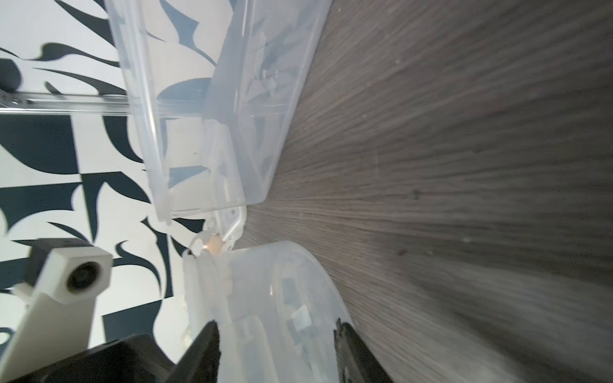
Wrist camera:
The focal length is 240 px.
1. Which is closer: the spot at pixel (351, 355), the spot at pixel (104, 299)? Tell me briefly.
the spot at pixel (351, 355)
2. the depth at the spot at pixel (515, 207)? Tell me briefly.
Looks like 7.2 cm.
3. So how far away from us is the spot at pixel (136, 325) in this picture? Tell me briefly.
About 55.8 cm.
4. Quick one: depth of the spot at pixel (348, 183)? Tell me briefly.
Roughly 13.2 cm from the viewpoint.
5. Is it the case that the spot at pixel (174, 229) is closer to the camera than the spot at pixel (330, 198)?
no
